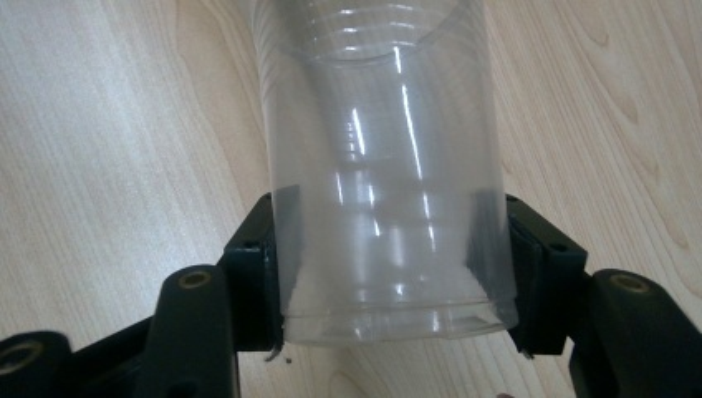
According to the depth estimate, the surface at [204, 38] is 6.9 inches from the camera.
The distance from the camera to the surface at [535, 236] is 3.0 inches.
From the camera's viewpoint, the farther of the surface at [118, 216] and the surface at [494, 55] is the surface at [494, 55].
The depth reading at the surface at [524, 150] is 8.0 inches.
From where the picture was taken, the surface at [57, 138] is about 6.3 inches away.
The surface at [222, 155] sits 6.8 inches from the camera.
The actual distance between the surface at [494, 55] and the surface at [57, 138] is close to 8.9 inches.
